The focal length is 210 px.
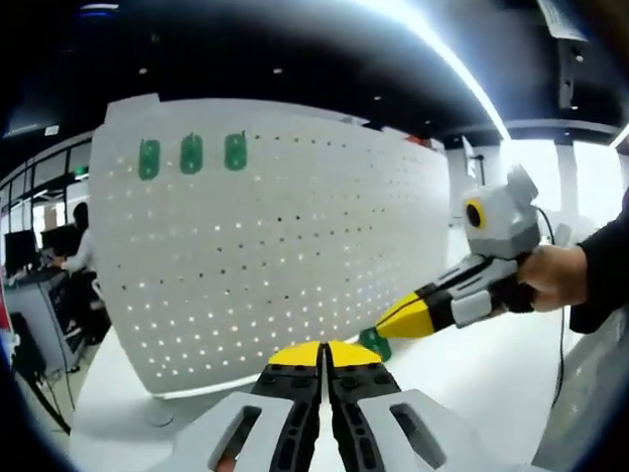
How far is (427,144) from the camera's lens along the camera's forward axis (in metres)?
4.15

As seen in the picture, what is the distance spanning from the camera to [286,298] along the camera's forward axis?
0.28 metres

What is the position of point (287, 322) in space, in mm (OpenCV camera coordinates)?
(-38, 120, 282)

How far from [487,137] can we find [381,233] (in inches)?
221.04

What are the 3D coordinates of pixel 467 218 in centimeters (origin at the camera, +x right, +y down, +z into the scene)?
(14.5, -1.8, 16.6)

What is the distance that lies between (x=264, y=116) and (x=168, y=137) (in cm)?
12.0

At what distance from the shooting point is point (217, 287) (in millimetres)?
229

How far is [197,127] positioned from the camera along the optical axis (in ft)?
0.64

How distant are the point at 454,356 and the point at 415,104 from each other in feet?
12.68

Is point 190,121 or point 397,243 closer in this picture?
point 190,121

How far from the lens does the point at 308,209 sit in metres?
0.28

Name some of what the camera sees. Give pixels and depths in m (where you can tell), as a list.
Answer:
- seated person (84, 246)
- white table (488, 397)
- white pegboard mounting plate (296, 256): 0.278 m

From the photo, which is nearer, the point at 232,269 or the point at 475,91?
the point at 232,269

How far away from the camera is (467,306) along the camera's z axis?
123mm

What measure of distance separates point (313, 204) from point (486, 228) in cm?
20.8

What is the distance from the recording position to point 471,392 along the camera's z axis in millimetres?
170

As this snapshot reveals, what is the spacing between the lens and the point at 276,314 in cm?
27.2

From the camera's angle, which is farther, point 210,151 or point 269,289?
point 269,289
